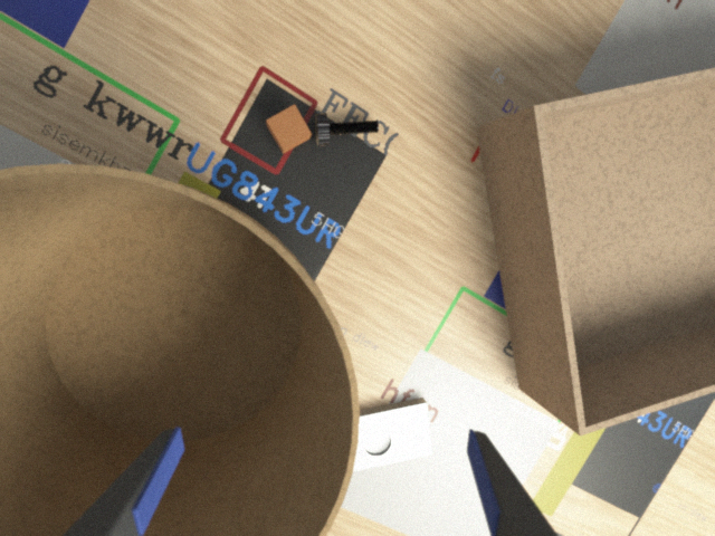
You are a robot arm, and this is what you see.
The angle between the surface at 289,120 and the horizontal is 0°.
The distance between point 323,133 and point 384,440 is 214 millimeters.
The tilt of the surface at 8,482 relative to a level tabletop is 85°.
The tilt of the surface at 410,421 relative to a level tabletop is 0°.
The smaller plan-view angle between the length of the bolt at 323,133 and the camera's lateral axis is 4°.
